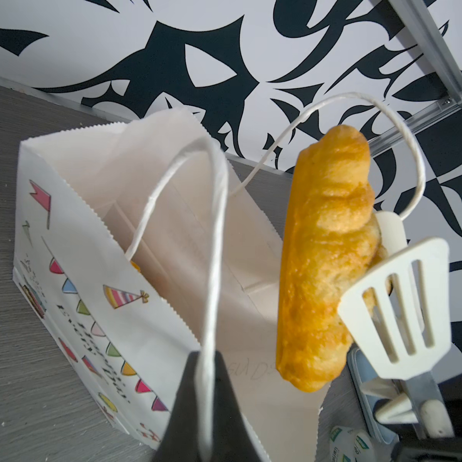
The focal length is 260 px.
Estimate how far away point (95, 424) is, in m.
0.316
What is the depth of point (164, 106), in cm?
52.4
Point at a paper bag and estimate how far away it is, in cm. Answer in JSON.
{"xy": [117, 303], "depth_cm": 14.1}
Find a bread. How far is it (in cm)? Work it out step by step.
Pixel: (333, 235)
Endpoints: (317, 389), (344, 125)
Span in the image = sqrt((344 - 317)^2 + (389 - 125)^2) = 265 px
True span: about 13.6 cm
Distance = focal length * true span / span in the image = 260 * 13.6 / 265 = 13.3 cm
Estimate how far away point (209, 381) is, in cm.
7.7
